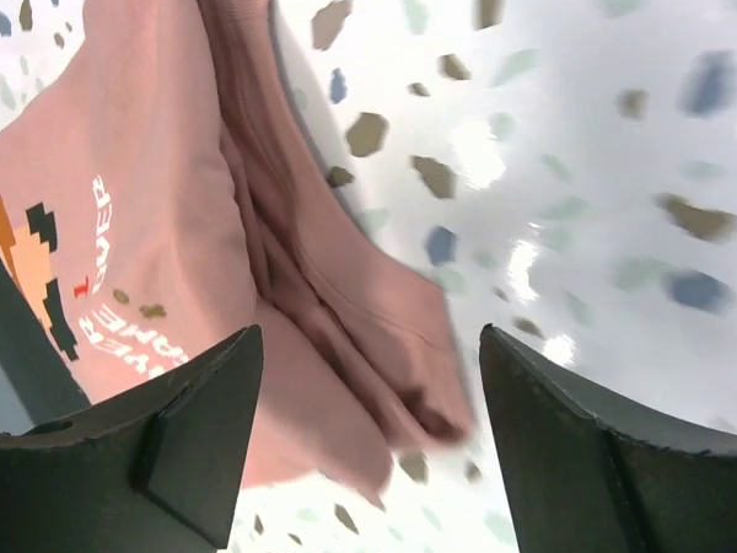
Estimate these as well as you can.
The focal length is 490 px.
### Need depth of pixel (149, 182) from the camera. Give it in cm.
17.1 cm

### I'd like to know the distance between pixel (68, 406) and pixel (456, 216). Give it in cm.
38.0 cm

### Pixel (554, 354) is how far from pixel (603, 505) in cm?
10.6 cm

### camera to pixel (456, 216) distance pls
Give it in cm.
17.1 cm

